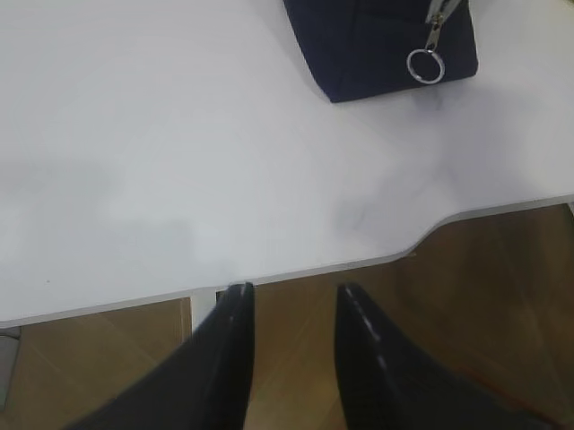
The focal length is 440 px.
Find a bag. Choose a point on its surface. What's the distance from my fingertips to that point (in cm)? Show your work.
Where the fingertips would meet: pixel (297, 330), depth ≈ 12.0 cm
Bag: pixel (357, 44), depth ≈ 34.5 cm
Forward = object depth - fingertip depth = 34.5 - 12.0 = 22.5 cm
Right of the fingertips ≈ 5.2 cm
Down from the fingertips ≈ -15.7 cm
Distance = sqrt(forward^2 + right^2 + down^2) = sqrt(22.5^2 + 5.2^2 + (-15.7)^2) = 27.9 cm
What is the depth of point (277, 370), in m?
1.046
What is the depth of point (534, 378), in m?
1.011
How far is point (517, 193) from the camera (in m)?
0.353
